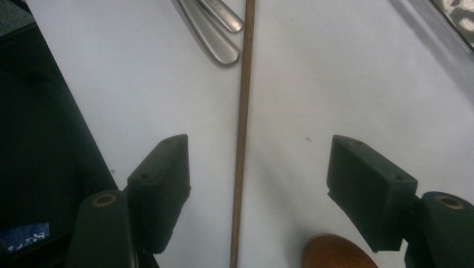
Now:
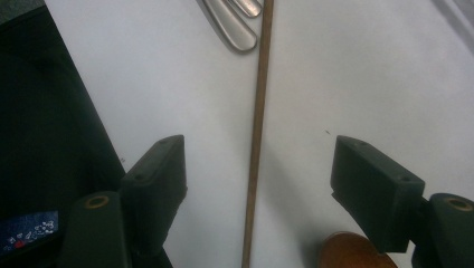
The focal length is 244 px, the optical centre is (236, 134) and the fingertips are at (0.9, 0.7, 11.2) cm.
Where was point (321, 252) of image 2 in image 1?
[303, 254]
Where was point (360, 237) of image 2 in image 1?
[341, 238]
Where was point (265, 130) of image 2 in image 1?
[249, 138]
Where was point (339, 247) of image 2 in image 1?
[321, 248]
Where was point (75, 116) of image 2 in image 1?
[66, 129]
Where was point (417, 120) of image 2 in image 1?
[391, 125]
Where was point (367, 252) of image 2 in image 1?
[348, 253]
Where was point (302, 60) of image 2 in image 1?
[282, 72]
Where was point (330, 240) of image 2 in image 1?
[312, 242]
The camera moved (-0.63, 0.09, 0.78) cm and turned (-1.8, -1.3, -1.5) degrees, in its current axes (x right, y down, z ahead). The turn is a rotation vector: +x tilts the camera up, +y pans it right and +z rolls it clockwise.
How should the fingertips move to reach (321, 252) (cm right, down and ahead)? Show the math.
Same point in image 1: (303, 254)
Lens distortion: small
Corrected for the turn = (303, 254) rotated by (1.8, 1.3, 1.5) degrees = (305, 247)
Shift in x = 305 − 321 = -16 px
Pixels from centre = 305 − 236 = 69 px
Depth = (focal length × move right − pixels from centre × move ahead) ÷ shift = (244 × (-0.63) − 69 × 0.78) ÷ (-16) = (-153.72 − 53.82) ÷ (-16) = -207.54 ÷ (-16) = 13.0 cm
Right of the camera = (x − centre x) × depth ÷ focal length = (321 − 236) × 13.0 ÷ 244 = 4.5 cm
Down from the camera = (y − centre y) × depth ÷ focal length = (252 − 134) × 13.0 ÷ 244 = 6.3 cm
Offset = (right, down, depth) − fingertips = (4.5, 6.3, 13.0) − (0.9, 0.7, 11.2) = (3.6, 5.6, 1.8) cm
Between the fingers? no
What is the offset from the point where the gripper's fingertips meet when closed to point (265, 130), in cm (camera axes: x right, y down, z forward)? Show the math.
Same point in image 1: (249, 138)
Lens distortion: small
Corrected for the turn = (249, 138) rotated by (1.8, 1.3, 1.5) degrees = (255, 131)
Shift in x = 255 − 265 = -10 px
Pixels from centre = 255 − 236 = 19 px
Depth = (focal length × move right − pixels from centre × move ahead) ÷ shift = (244 × (-0.63) − 19 × 0.78) ÷ (-10) = (-153.72 − 14.82) ÷ (-10) = -168.54 ÷ (-10) = 16.9 cm
Right of the camera = (x − centre x) × depth ÷ focal length = (265 − 236) × 16.9 ÷ 244 = 2.0 cm
Down from the camera = (y − centre y) × depth ÷ focal length = (130 − 134) × 16.9 ÷ 244 = -0.3 cm
Offset = (right, down, depth) − fingertips = (2.0, -0.3, 16.9) − (0.9, 0.7, 11.2) = (1.1, -1.0, 5.7) cm
Between the fingers? no
